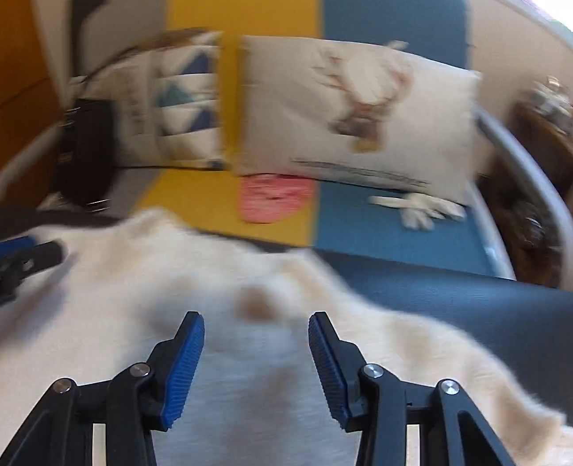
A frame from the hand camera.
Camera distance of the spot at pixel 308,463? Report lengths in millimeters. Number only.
89
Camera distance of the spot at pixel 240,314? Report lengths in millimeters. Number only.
139
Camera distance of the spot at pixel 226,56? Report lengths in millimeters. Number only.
514
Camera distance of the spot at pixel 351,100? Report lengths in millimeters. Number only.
444
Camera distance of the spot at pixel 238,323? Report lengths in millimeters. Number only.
136
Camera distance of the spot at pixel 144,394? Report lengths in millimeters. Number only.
62
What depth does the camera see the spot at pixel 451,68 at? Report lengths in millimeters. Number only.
422
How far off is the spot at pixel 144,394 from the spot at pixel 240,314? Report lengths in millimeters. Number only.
79
